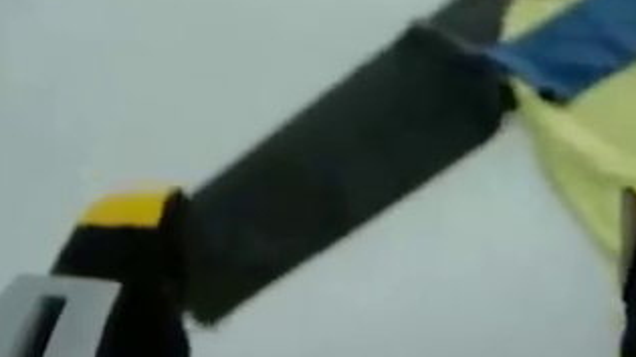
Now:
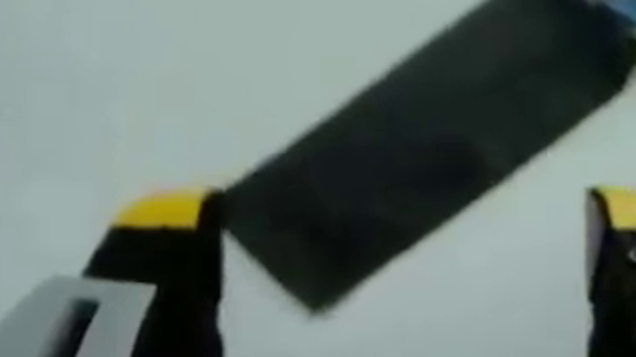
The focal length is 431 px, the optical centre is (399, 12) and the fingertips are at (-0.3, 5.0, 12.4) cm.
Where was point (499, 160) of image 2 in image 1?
[361, 208]
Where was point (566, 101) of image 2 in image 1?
[433, 150]
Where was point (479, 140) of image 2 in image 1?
[348, 189]
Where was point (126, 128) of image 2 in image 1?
[72, 177]
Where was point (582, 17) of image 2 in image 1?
[459, 68]
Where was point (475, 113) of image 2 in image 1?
[346, 165]
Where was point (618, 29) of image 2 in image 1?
[492, 78]
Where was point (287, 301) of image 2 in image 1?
[192, 324]
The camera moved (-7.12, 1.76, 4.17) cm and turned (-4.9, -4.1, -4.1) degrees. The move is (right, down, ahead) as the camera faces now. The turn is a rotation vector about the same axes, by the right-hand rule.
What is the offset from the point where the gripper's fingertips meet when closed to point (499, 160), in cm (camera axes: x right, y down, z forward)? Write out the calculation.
In image 1: (361, 208)
Lens distortion: too large to triangulate
Depth ≈ 23.4 cm
Right of the camera ≈ 5.8 cm
Down from the camera ≈ 8.6 cm
Offset = (right, down, depth) - fingertips = (5.8, 8.6, 23.4) - (-0.3, 5.0, 12.4) = (6.1, 3.6, 11.0) cm
Would the fingertips close on that exact spot? no
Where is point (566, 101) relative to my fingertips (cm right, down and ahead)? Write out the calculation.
In image 1: (433, 150)
Lens distortion: too large to triangulate
Depth ≈ 26.7 cm
Right of the camera ≈ 11.1 cm
Down from the camera ≈ 6.0 cm
Offset = (right, down, depth) - fingertips = (11.1, 6.0, 26.7) - (-0.3, 5.0, 12.4) = (11.4, 1.0, 14.3) cm
Would the fingertips close on that exact spot? no
